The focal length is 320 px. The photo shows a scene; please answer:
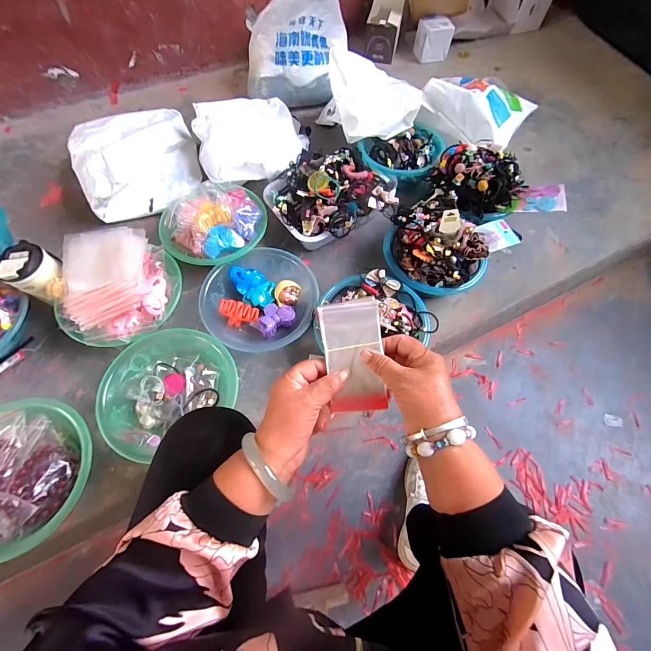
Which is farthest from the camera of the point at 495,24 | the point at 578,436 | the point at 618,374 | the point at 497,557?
the point at 495,24

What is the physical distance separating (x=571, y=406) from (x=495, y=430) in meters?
0.222

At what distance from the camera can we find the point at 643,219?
0.913 m

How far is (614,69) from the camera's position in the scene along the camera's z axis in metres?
1.250

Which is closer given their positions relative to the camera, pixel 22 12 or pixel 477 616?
pixel 477 616

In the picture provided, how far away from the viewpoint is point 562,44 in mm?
1295

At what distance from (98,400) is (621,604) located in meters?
1.124

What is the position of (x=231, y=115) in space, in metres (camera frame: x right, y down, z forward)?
(-0.234, -0.521, 0.806)

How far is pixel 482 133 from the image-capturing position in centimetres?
86.5

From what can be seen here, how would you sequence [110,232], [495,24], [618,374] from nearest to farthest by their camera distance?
1. [110,232]
2. [618,374]
3. [495,24]

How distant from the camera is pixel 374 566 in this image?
68.6 centimetres

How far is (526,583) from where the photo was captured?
9.19 inches

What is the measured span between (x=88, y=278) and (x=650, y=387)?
1.410m

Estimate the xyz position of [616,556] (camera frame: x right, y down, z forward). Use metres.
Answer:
(0.640, 0.508, 0.713)

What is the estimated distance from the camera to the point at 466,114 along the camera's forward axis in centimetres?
86.5

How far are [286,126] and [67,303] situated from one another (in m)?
0.686

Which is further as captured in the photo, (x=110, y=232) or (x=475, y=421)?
(x=475, y=421)

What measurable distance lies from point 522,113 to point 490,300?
0.626m

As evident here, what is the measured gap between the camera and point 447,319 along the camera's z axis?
743mm

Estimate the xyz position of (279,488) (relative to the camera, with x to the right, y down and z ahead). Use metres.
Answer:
(-0.044, 0.157, 0.313)

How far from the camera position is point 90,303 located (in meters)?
0.572

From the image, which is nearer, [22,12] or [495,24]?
[22,12]

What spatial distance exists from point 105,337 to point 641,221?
1.367m
